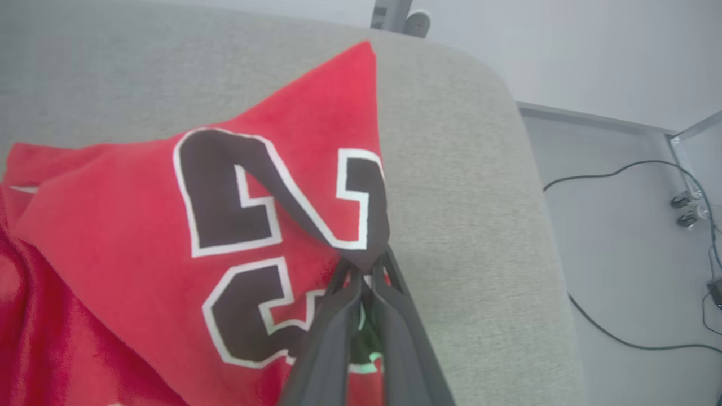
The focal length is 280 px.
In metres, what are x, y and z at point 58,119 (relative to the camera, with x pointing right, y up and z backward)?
(-0.224, 0.062, -0.196)

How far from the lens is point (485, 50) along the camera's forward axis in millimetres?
580

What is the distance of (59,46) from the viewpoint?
22.7 centimetres

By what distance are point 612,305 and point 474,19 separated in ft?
2.31

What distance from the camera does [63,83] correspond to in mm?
210

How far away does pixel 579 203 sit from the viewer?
0.70 metres

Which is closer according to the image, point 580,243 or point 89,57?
point 89,57

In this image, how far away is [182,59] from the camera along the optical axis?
9.02 inches

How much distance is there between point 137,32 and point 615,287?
96.9cm

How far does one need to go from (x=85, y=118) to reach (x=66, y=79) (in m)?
0.05

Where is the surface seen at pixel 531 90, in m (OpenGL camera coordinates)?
(0.422, 0.278, -0.680)

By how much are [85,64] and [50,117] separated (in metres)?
0.06

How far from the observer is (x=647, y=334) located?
612 millimetres

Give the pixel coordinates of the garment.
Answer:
(141, 248)

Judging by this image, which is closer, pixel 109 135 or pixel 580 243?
pixel 109 135

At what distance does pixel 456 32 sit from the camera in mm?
542

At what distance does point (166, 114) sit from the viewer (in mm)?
216
